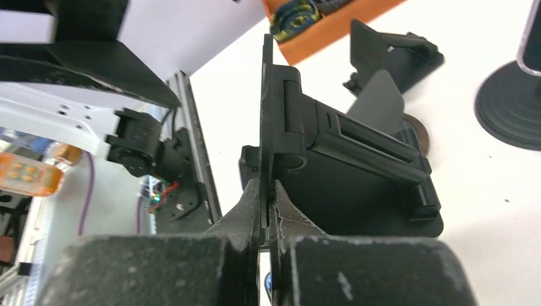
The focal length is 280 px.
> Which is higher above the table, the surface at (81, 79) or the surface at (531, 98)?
the surface at (81, 79)
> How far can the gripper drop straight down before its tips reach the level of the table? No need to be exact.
211 mm
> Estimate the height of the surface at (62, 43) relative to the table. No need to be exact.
292 mm
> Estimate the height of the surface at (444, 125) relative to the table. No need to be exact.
0 mm
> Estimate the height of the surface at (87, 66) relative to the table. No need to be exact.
277 mm
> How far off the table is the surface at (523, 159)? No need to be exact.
0 mm
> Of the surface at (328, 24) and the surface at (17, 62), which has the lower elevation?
the surface at (328, 24)
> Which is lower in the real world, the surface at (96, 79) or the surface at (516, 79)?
the surface at (516, 79)
